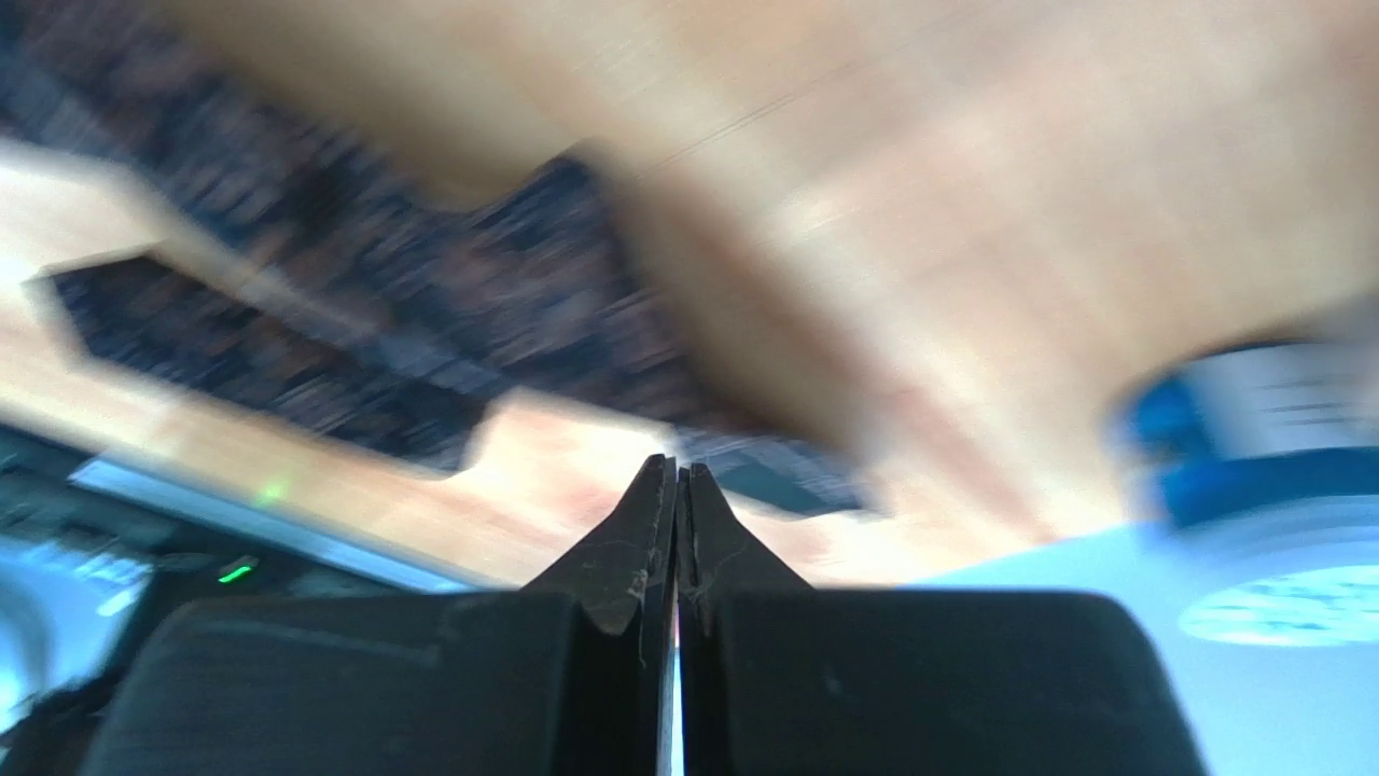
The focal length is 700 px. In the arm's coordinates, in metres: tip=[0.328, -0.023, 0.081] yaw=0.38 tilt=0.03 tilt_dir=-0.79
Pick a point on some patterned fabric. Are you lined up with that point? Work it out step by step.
Patterned fabric: at (437, 305)
Spot straight below the gripper: (676, 256)
Error right in the picture ≈ -0.063 m
Error up in the picture ≈ -0.002 m
Picture right, in the arm's axes = (cos(yaw), sin(yaw)) = (cos(0.38), sin(0.38)) = (0.929, 0.371)
Picture up, in the arm's axes = (-sin(yaw), cos(yaw)) = (-0.371, 0.929)
Move = error right × picture right + error up × picture up = -0.063 × (0.929, 0.371) + (-0.002) × (-0.371, 0.929) = (-0.058, -0.025) m
New position = tip + move = (0.328, -0.023) + (-0.058, -0.025) = (0.270, -0.048) m
Distance to move = √((-0.058)² + (-0.025)²) = 0.063 m
Lined up (within 0.02 m)? 0.063 ≥ 0.02, so no
